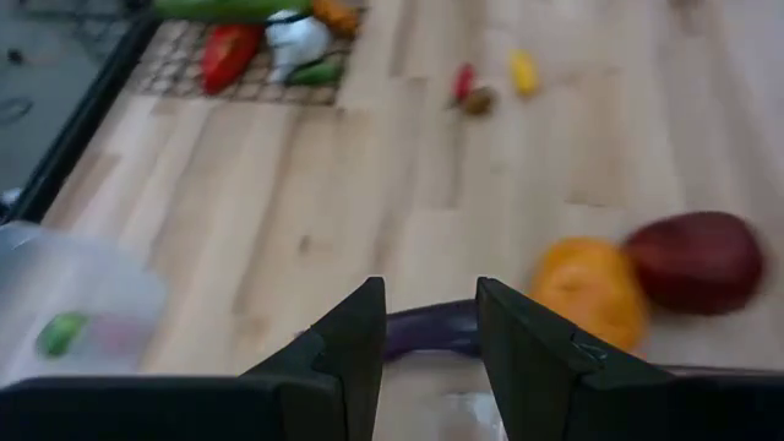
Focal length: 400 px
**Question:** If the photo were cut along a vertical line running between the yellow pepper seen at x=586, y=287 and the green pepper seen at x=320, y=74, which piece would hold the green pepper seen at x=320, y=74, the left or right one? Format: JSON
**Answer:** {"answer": "left"}

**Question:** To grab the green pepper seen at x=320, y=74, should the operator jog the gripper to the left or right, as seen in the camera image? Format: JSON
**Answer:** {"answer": "left"}

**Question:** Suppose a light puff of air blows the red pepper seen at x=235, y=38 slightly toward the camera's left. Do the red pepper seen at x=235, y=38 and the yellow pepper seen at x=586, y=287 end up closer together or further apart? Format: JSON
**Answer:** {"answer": "further apart"}

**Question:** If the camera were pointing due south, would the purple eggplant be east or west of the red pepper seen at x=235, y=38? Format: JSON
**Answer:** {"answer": "west"}

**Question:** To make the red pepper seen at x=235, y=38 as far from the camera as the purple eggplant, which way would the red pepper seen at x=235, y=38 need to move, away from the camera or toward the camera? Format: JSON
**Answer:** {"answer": "toward the camera"}

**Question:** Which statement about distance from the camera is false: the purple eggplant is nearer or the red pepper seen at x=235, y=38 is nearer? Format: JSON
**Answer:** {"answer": "the red pepper is nearer"}

